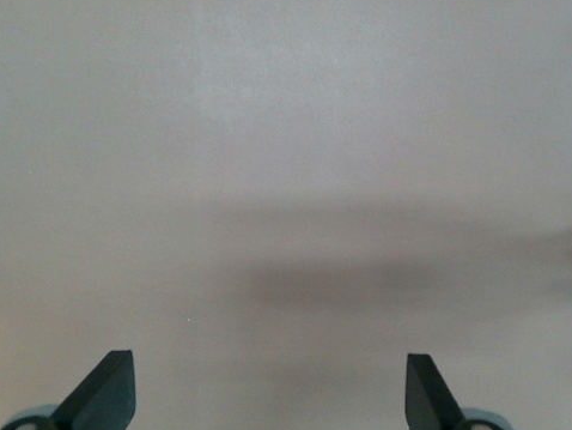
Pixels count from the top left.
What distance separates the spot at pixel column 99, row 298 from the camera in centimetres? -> 59.4
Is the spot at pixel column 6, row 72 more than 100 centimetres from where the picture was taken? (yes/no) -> no
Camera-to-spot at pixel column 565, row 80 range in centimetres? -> 52.0
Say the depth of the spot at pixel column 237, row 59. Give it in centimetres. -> 53.0
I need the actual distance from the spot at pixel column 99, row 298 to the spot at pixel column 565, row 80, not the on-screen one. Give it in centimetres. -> 62.3
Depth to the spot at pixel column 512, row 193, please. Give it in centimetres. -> 54.8
